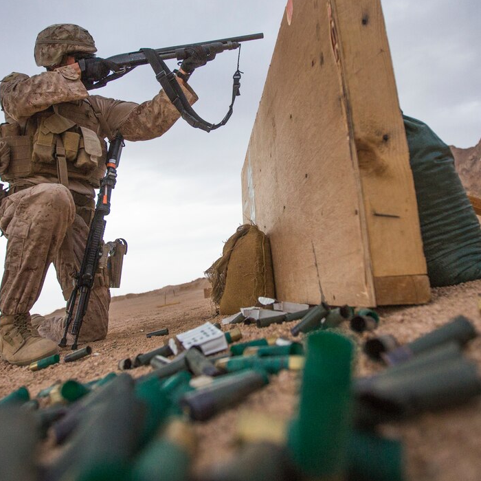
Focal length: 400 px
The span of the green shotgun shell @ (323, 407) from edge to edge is 0.021m.
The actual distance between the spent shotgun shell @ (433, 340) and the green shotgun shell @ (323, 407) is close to 0.095m.
